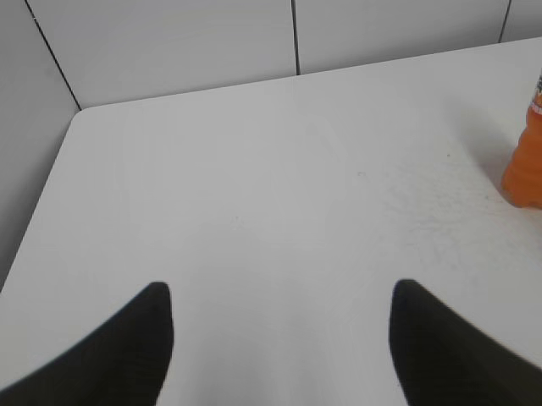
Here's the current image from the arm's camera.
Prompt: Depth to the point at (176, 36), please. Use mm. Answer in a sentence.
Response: The point at (176, 36) is at a depth of 694 millimeters.

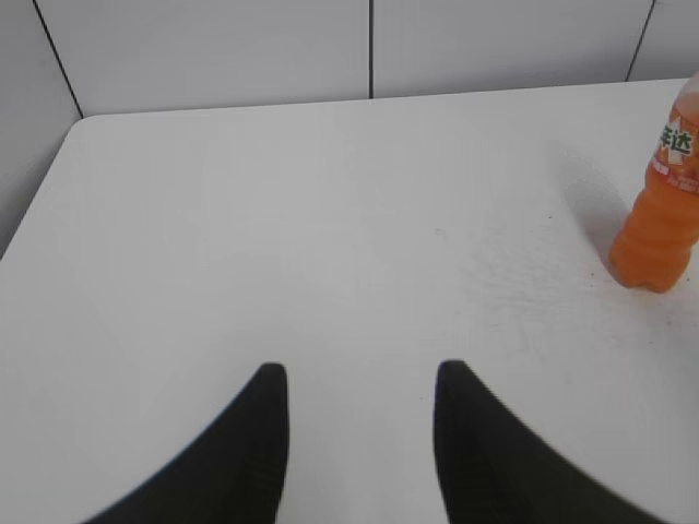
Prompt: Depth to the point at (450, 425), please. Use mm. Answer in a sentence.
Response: The point at (450, 425) is at a depth of 103 millimeters.

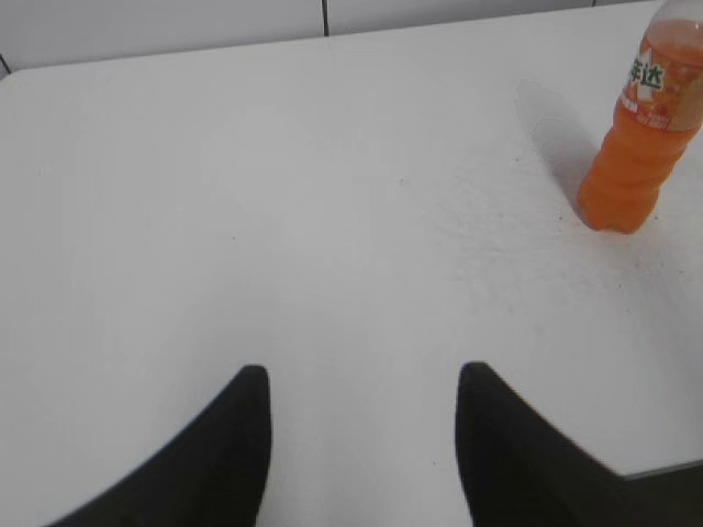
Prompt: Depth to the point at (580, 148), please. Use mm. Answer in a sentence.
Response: The point at (580, 148) is at a depth of 552 millimeters.

